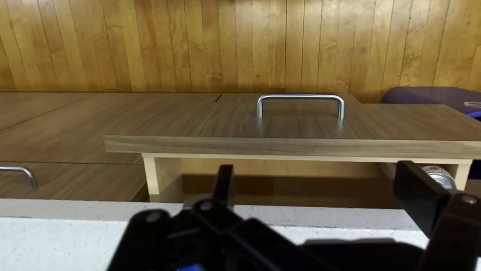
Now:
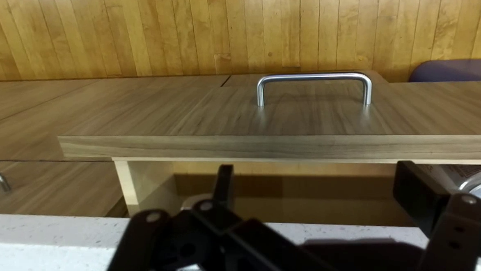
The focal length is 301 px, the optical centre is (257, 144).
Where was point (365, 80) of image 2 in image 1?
[339, 100]
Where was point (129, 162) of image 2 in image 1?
[155, 158]
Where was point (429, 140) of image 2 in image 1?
[383, 144]
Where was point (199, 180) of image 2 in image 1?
[203, 179]
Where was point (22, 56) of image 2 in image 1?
[20, 69]
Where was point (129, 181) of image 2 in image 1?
[154, 174]
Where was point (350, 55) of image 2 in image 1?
[329, 79]
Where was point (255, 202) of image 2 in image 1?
[250, 199]
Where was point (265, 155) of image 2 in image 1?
[265, 152]
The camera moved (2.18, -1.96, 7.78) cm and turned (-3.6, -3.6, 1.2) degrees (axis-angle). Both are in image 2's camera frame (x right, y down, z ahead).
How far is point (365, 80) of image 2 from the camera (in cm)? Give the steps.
Same point in image 1: (339, 100)
Lens distortion: small
Without the rotation = (339, 100) rotated by (3.6, 3.6, -1.2) degrees = (360, 77)
Disparity in x = 360 - 365 = -5 px, too small to triangulate
Depth ≈ 28.3 cm
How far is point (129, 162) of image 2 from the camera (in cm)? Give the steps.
Same point in image 1: (155, 158)
Lens distortion: small
Without the rotation = (155, 158) rotated by (3.6, 3.6, -1.2) degrees = (176, 141)
Disparity in x = 176 - 129 = 47 px
Pixels from centre = 176 - 257 = -81 px
Depth = (focal length × move right - pixels from centre × move ahead) / disparity = (301 × 2.18 - (-81) × 7.78) / 47 = (656.18 - (-630.18)) / 47 = 1286.36 / 47 = 27.4 cm
